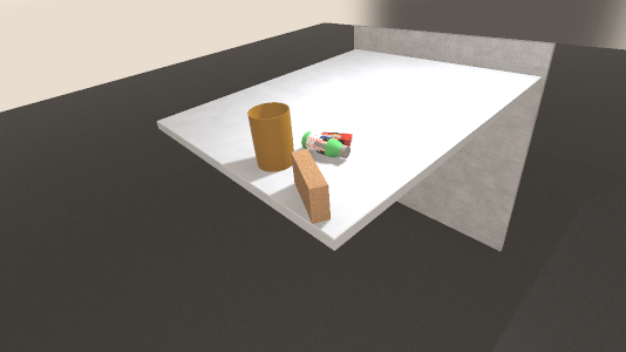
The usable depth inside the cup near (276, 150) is 133 mm.
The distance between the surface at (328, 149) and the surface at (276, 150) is 128 mm.
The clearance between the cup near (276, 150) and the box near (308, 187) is 61 mm.
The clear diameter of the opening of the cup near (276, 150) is 92 mm.
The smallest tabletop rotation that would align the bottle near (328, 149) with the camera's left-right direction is 38 degrees.
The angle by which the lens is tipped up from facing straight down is 56 degrees.
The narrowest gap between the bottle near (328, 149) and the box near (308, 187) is 88 mm.
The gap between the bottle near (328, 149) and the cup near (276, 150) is 29 mm.
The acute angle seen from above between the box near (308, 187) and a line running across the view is 74 degrees.
